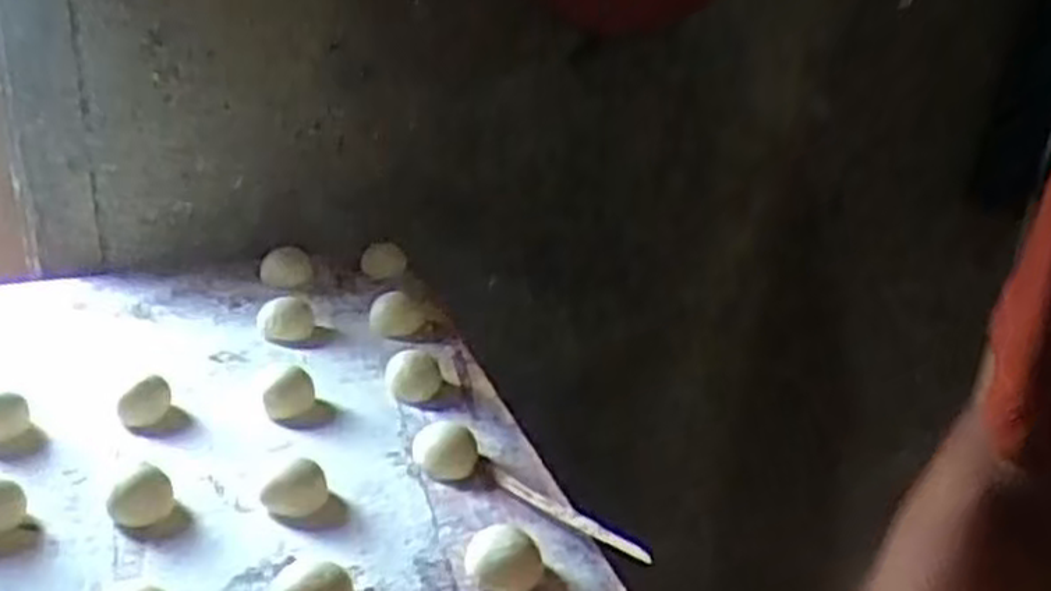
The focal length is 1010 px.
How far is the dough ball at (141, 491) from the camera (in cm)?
49.0
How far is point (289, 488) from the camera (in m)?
0.487
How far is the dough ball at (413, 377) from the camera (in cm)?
60.0
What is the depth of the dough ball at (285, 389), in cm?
57.5
